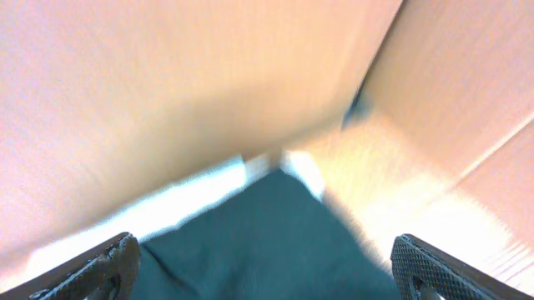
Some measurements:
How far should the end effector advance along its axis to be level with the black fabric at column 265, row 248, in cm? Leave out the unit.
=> 17.6
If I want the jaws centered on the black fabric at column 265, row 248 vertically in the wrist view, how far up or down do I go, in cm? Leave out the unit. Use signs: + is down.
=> 17.5
